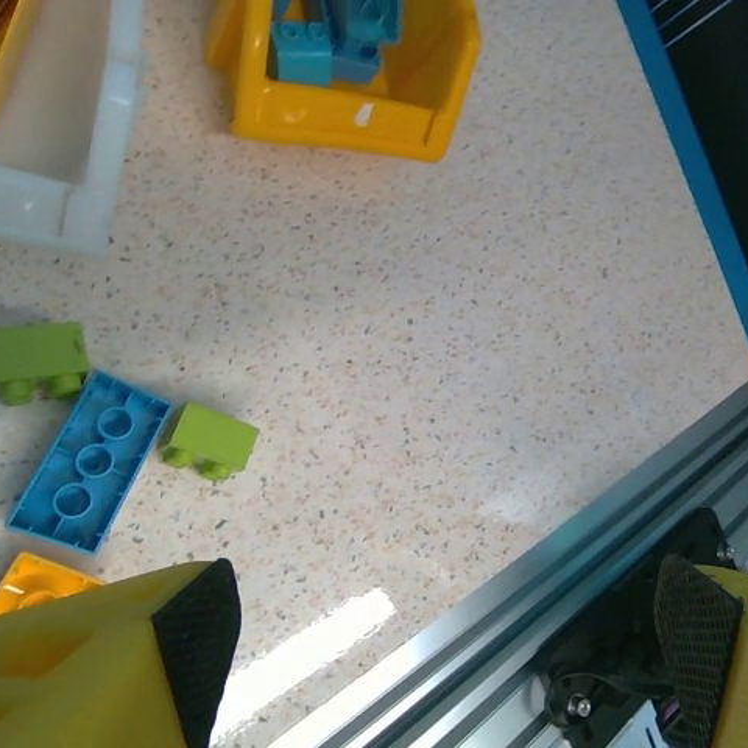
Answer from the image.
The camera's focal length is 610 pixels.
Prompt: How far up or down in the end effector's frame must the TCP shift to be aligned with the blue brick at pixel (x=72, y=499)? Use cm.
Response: 7.3 down

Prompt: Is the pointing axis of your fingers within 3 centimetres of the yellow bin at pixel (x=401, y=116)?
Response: no

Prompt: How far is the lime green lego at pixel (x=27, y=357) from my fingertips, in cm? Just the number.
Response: 19.8

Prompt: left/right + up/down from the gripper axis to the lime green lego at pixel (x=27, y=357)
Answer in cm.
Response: 15.2 to the left / 2.0 down

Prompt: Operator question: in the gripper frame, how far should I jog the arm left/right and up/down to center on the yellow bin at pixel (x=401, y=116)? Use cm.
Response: 2.7 to the left / 4.9 up

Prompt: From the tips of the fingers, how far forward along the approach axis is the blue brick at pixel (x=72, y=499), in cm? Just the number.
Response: 11.1

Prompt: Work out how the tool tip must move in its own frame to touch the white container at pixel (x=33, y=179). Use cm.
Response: 15.0 to the left / 3.7 up / 15.3 forward

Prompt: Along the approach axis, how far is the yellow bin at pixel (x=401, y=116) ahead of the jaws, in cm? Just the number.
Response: 27.8

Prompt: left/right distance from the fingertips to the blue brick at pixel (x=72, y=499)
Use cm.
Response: 14.2 to the left

